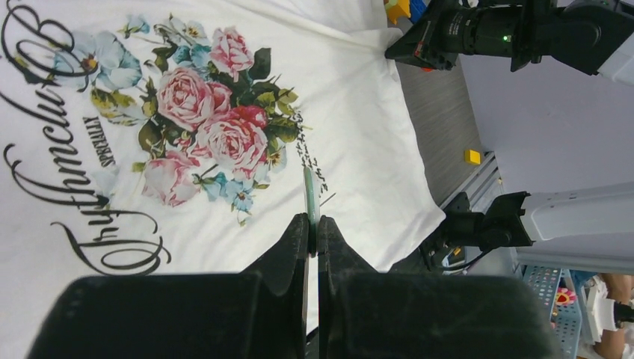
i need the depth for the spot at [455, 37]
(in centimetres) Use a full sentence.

The spot at [455, 37] has a depth from the camera of 42 centimetres.

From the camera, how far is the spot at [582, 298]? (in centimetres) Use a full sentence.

Looking through the camera, the spot at [582, 298] is about 110 centimetres away.

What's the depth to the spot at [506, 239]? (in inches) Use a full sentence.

The estimated depth of the spot at [506, 239] from the camera is 20 inches.

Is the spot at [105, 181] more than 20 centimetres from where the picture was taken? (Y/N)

Y

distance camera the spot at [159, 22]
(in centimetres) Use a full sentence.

Looking through the camera, the spot at [159, 22] is about 30 centimetres away.

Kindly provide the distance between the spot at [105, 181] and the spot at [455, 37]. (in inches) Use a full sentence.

The actual distance between the spot at [105, 181] and the spot at [455, 37] is close to 17 inches.

